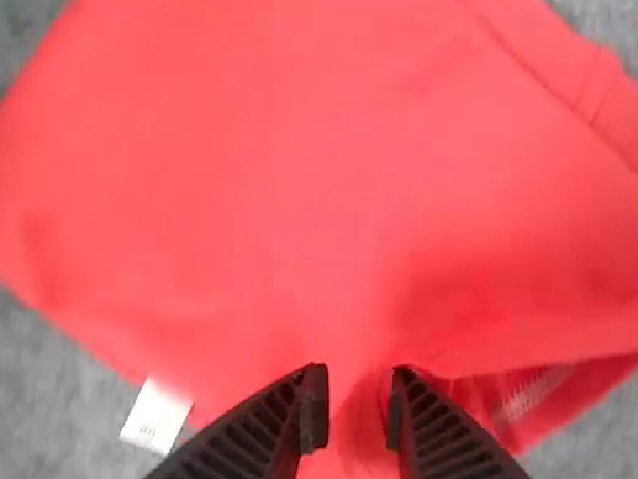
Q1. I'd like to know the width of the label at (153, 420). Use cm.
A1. 1.7

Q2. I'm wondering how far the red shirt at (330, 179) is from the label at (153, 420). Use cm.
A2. 9.6

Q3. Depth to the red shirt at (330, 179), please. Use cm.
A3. 17.1

